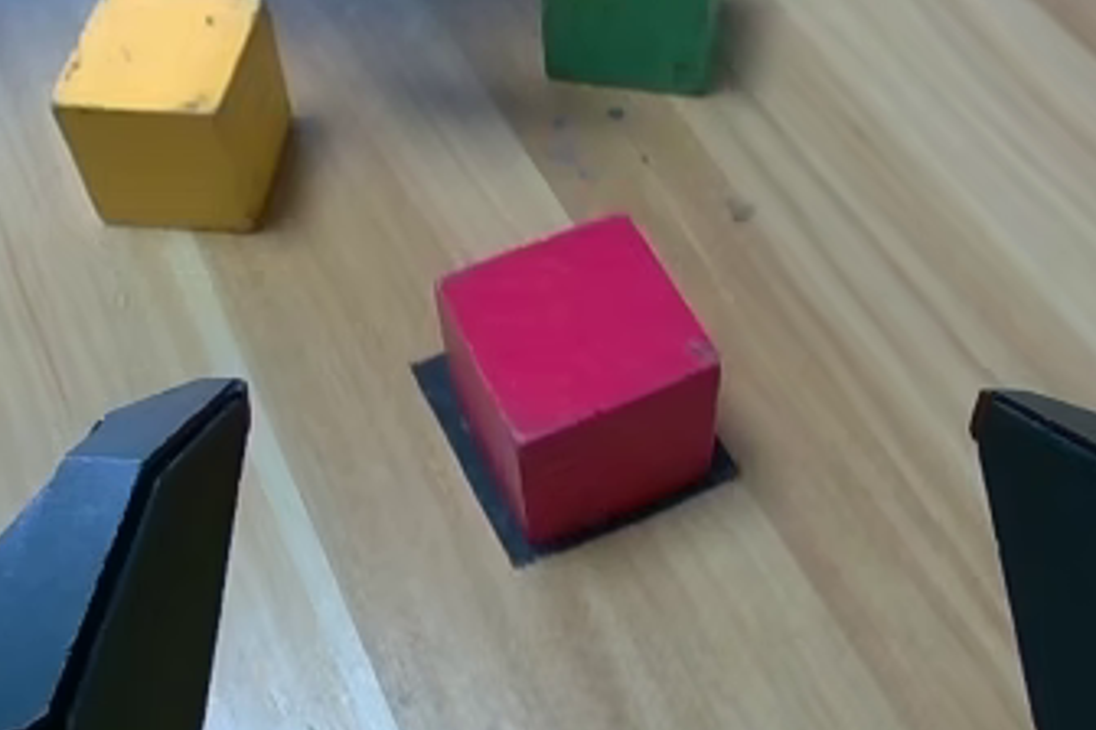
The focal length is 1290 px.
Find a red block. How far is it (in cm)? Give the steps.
Position in the image: (582, 366)
Opposite edges: (535, 247), (642, 506)
Apparent span = √((642 - 535)² + (506 - 247)²) = 280 px
Physical span ≈ 5.4 cm
Distance from the camera = focal length × physical span / apparent span = 1290 × 5.4 / 280 = 24.9 cm
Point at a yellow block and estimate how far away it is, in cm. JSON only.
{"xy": [171, 99], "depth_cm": 27.7}
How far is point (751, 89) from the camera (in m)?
0.320
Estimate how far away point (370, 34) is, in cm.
34.5
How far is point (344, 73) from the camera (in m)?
0.337
